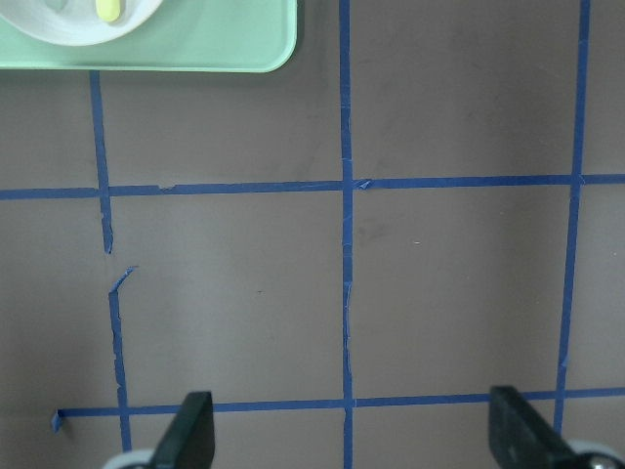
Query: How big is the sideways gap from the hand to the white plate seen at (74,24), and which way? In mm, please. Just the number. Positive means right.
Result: -240
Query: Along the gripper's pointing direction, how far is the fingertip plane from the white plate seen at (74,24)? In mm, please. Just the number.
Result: 286
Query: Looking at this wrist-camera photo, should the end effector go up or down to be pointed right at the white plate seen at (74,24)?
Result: up
